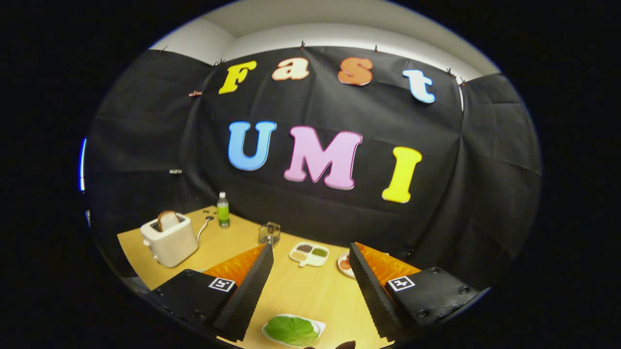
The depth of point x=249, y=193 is 85.1 centimetres.
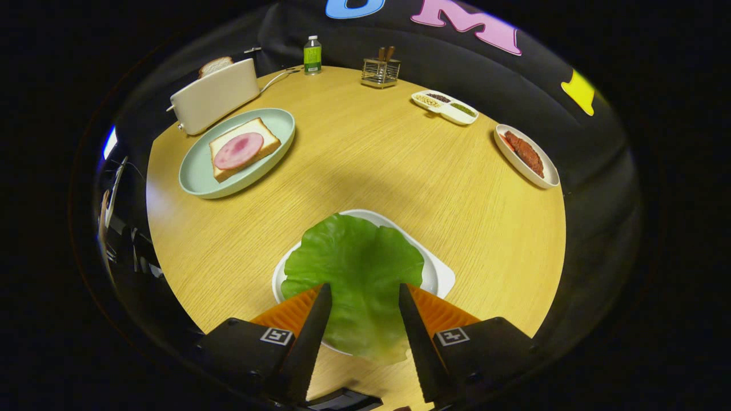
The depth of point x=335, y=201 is 21.9 centimetres.
